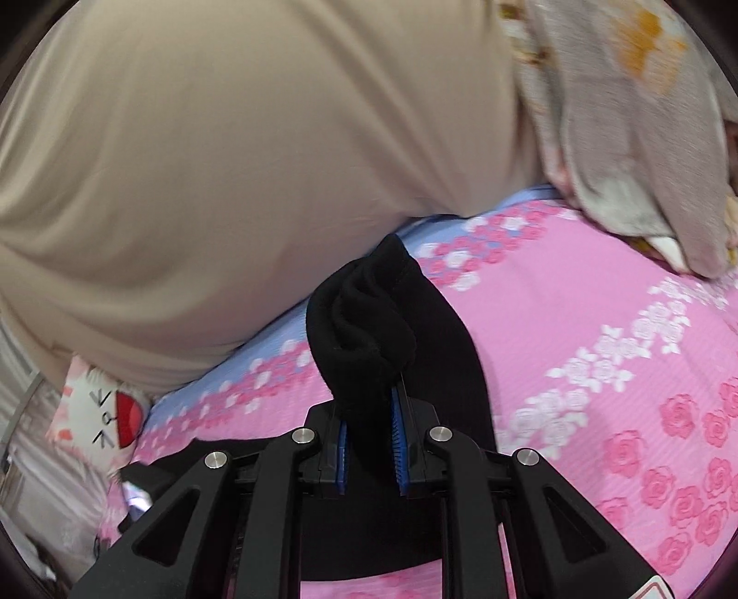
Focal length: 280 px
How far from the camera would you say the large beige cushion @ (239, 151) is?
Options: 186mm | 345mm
345mm

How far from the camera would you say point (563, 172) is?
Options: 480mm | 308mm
308mm

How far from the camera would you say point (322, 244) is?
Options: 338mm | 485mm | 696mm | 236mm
485mm

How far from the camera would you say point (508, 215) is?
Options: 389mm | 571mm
389mm

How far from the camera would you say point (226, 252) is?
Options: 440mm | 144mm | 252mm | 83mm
440mm

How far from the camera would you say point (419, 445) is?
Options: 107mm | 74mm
74mm

